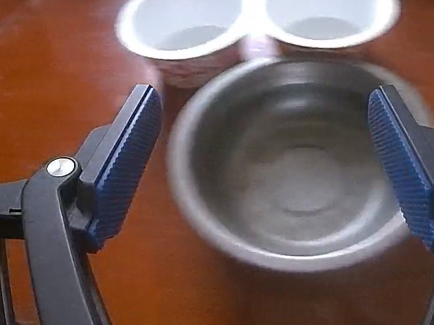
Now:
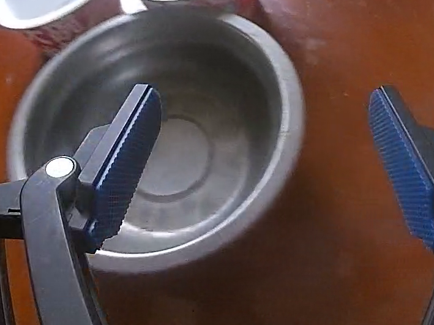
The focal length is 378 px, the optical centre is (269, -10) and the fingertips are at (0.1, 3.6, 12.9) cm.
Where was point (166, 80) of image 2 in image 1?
[303, 115]
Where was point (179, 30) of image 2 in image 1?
[322, 74]
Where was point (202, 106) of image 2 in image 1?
[335, 138]
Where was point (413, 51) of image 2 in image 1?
out of view
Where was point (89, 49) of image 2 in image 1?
[239, 86]
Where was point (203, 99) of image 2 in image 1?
[335, 132]
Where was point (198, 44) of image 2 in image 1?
[336, 88]
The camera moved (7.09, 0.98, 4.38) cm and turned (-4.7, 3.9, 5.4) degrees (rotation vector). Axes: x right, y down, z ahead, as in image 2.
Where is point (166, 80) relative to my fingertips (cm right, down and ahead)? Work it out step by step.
In image 1: (303, 115)
Lens distortion: small
Without the rotation = (303, 115) rotated by (4.7, -3.9, -5.4) degrees = (287, 79)
Parallax in x = 287 - 166 = 121 px
Pixels from centre = 287 - 269 = 18 px
Depth = (focal length × move right - pixels from centre × move ahead) / parallax = (378 × 7.09 - 18 × 4.38) / 121 = (2680.02 - 78.84) / 121 = 2601.18 / 121 = 21.5 cm
Right of the camera ≈ -6.2 cm
Down from the camera ≈ 5.3 cm
Offset = (right, down, depth) - fingertips = (-6.2, 5.3, 21.5) - (0.1, 3.6, 12.9) = (-6.3, 1.7, 8.6) cm
Would closing now pinch that exact spot? no
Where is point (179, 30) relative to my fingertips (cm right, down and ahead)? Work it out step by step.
In image 1: (322, 74)
Lens distortion: small
Without the rotation = (322, 74) rotated by (4.7, -3.9, -5.4) degrees = (301, 37)
Parallax in x = 301 - 179 = 122 px
Pixels from centre = 301 - 269 = 32 px
Depth = (focal length × move right - pixels from centre × move ahead) / parallax = (378 × 7.09 - 32 × 4.38) / 122 = (2680.02 - 140.16) / 122 = 2539.86 / 122 = 20.8 cm
Right of the camera = (x - centre x) × depth / focal length = (179 - 269) × 20.8 / 378 = -5.0 cm
Down from the camera = (y - centre y) × depth / focal length = (30 - (-10)) × 20.8 / 378 = 2.2 cm
Offset = (right, down, depth) - fingertips = (-5.0, 2.2, 20.8) - (0.1, 3.6, 12.9) = (-5.1, -1.4, 7.9) cm
Would closing now pinch that exact spot? no
